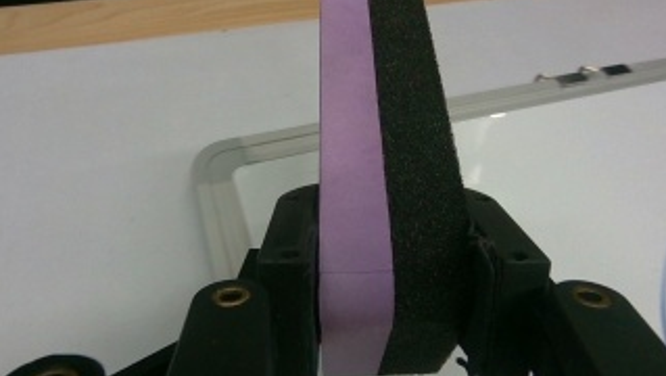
- Which sits closer to the camera, the spot at pixel (527,341) or the spot at pixel (393,24), in this frame?
- The spot at pixel (527,341).
- From this vantage point, how far off is the spot at pixel (278,126)?
- 24.3 centimeters.
- Tell me the distance from the viewpoint to the spot at pixel (17,249).
- 18.9 centimeters.
- Does the spot at pixel (612,57) lie beyond 20 centimeters of the camera? True or false?
- True.
- How distant is the spot at pixel (230,272) from the spot at pixel (393,24)?
- 11.4 centimeters.
- What distance separates the spot at pixel (650,253) from the camera?
- 19.0 centimeters.
- I'd like the distance from the camera to the spot at pixel (230,272).
- 17.5 centimeters.
